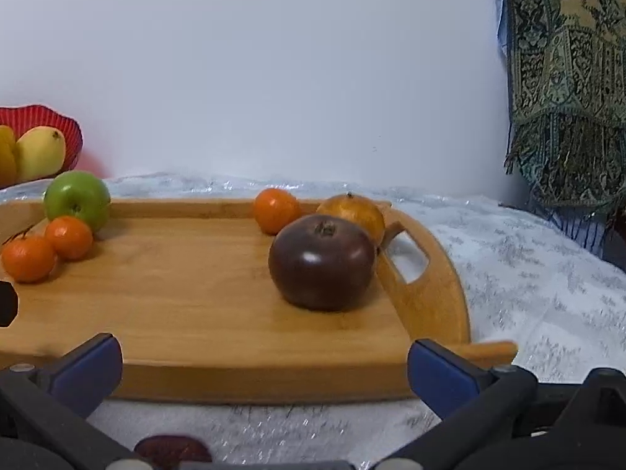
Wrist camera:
Of the dark purple fruit at (321, 261) and the green apple at (80, 194), the one in front from the camera's view is the dark purple fruit.
The real width of the dark purple fruit at (321, 261) is roughly 6.2 cm.
In the comparison between the wooden tray at (176, 278) and the red bowl at (22, 118), the closer to the camera is the wooden tray.
